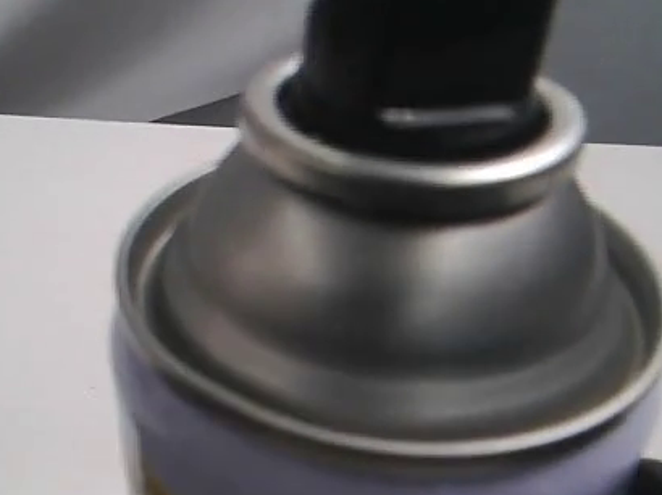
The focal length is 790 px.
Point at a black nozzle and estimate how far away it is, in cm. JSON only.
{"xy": [414, 71], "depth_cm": 6.7}
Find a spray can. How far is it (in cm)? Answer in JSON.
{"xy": [393, 349], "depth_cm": 6.8}
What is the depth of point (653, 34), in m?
0.635
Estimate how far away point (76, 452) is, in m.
0.239
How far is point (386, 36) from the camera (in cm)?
6.5
